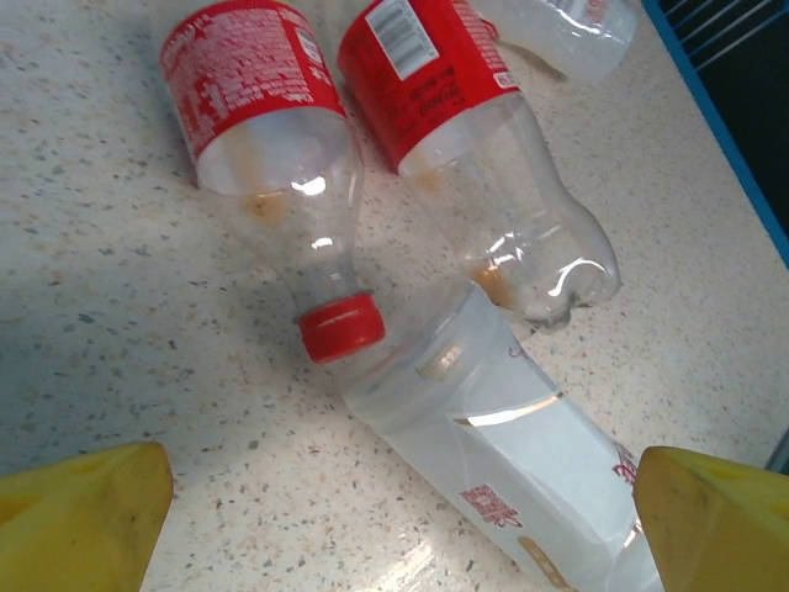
If the robot shifts sideways to the camera's left, does it go away from or toward the red label seen at (242, 61)?
Answer: Toward.
If the photo were mistakenly rotated 180 degrees and then flipped left-to-right, which side of centre would the red label seen at (242, 61) be on, left or right?
Answer: Left.
